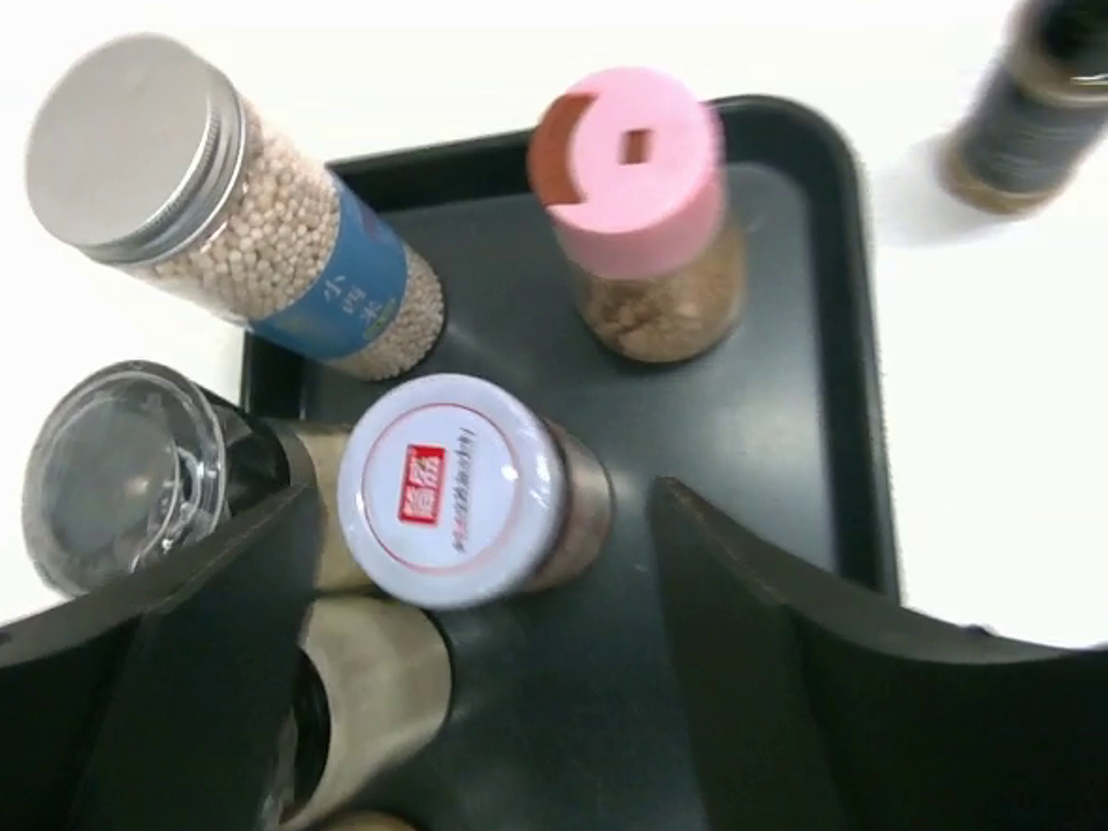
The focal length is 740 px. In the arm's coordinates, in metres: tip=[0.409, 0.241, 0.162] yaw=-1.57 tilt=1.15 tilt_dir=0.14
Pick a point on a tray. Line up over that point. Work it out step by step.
Tray: at (562, 749)
Spot straight below the gripper: (539, 518)
Gap right in the image ≈ -0.021 m, ignoring height (the point only appears right of the landing spot because of the viewpoint)
Gap up in the image ≈ -0.072 m
Image right, in the arm's axes = (cos(yaw), sin(yaw)) = (cos(-1.57), sin(-1.57)) = (0.001, -1.000)
Image up, in the arm's axes = (-sin(yaw), cos(yaw)) = (1.000, 0.001)
Move = gap right × image right + gap up × image up = -0.021 × (0.001, -1.000) + (-0.072) × (1.000, 0.001) = (-0.072, 0.021) m
Target = tip + move = (0.409, 0.241) + (-0.072, 0.021) = (0.337, 0.262) m
Length of the move = √((-0.072)² + 0.021²) = 0.075 m
Lined up before moving (within 0.02 m)? 0.075 ≥ 0.02, so no
